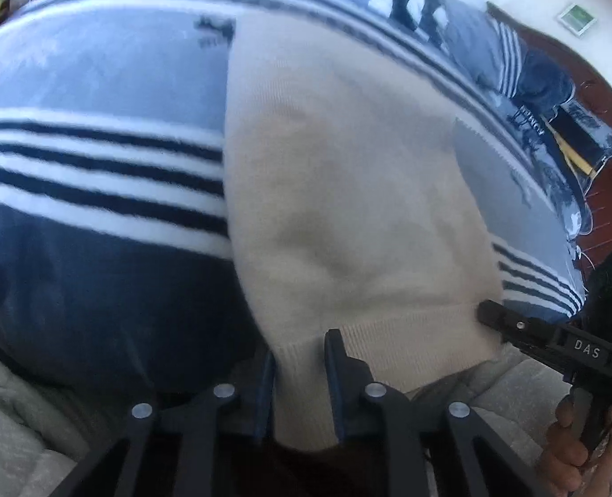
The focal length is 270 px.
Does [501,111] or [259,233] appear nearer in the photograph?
[259,233]

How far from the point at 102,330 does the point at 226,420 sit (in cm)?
11.1

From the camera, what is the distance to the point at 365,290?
0.159m

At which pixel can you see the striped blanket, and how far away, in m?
(83,181), 0.133 m

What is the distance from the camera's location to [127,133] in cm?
15.3

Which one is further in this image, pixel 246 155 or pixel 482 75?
pixel 482 75

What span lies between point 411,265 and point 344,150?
0.094 m

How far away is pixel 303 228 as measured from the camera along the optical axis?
0.151 metres

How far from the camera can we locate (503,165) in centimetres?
46.8

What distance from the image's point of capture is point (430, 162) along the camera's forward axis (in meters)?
0.236

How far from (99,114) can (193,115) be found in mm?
80

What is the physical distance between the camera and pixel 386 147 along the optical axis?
0.694 ft

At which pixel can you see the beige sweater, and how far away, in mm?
(350, 199), 175 mm

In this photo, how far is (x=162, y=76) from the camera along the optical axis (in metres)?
0.181

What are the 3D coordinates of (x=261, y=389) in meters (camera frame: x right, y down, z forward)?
(-0.014, 0.045, 0.079)

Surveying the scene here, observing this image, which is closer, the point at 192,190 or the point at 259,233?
the point at 259,233

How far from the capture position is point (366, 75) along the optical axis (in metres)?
0.237

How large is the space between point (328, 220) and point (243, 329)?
0.080 meters

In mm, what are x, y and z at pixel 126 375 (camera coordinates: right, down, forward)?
(-101, 70, 118)
